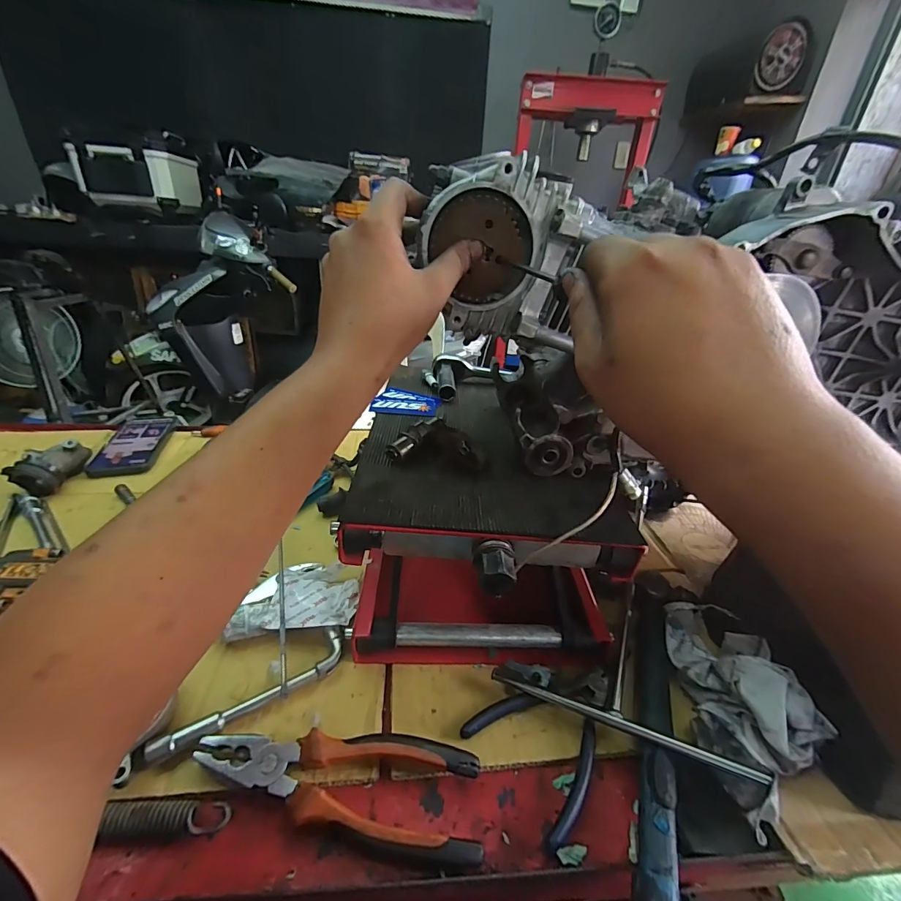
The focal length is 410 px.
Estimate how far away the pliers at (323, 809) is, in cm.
28.4
